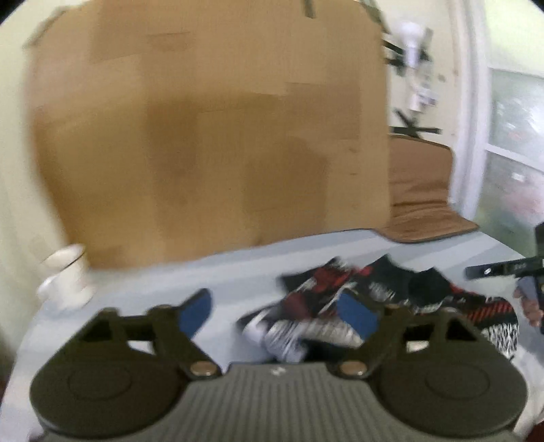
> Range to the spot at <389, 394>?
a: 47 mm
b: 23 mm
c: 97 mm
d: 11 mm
a: 47 mm
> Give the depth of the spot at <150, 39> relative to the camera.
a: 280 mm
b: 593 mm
a: 280 mm
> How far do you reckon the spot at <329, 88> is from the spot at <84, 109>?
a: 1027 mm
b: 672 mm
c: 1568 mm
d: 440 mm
d: 440 mm
